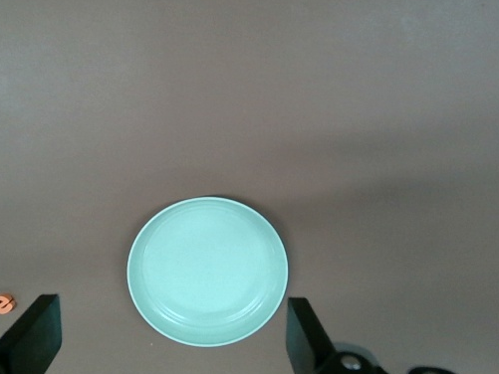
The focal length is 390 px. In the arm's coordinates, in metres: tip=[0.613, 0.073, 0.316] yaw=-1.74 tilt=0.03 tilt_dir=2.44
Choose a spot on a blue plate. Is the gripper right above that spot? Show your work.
Blue plate: pixel (207, 269)
Spot straight below the gripper: (195, 177)
Error right in the picture ≈ 0.014 m
Error up in the picture ≈ -0.120 m
Picture right, in the arm's axes = (cos(yaw), sin(yaw)) = (cos(-1.74), sin(-1.74)) = (-0.168, -0.986)
Picture up, in the arm's axes = (-sin(yaw), cos(yaw)) = (0.986, -0.168)
Move = error right × picture right + error up × picture up = 0.014 × (-0.168, -0.986) + (-0.120) × (0.986, -0.168) = (-0.121, 0.006) m
Goal = tip + move = (0.613, 0.073) + (-0.121, 0.006) = (0.492, 0.079) m
Length of the move = √((-0.121)² + 0.006²) = 0.121 m
Lined up (within 0.02 m)? 0.121 ≥ 0.02, so no
